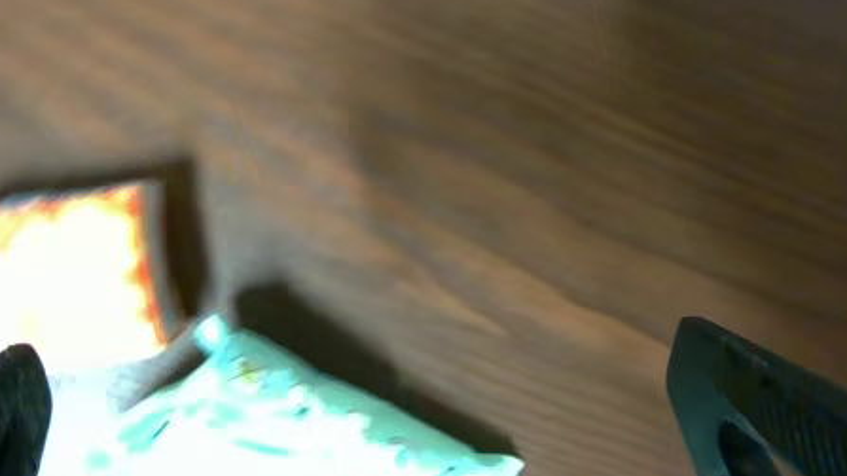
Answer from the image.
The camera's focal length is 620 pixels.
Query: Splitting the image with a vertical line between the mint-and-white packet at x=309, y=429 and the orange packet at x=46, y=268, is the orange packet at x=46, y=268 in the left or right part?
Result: left
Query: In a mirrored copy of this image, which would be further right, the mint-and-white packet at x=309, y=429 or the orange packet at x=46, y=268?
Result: the orange packet
